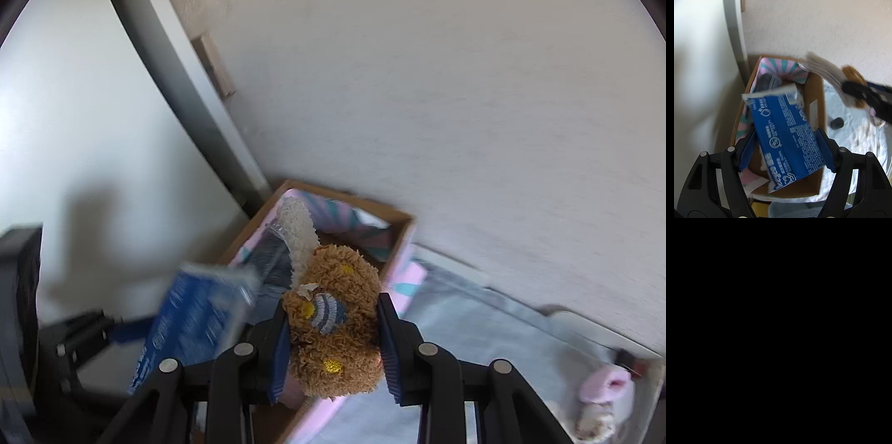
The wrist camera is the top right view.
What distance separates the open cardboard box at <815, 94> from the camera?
Approximately 0.279 meters
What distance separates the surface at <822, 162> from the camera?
Approximately 0.093 meters
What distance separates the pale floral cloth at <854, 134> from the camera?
Approximately 0.322 meters
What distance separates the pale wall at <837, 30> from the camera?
Approximately 0.171 meters
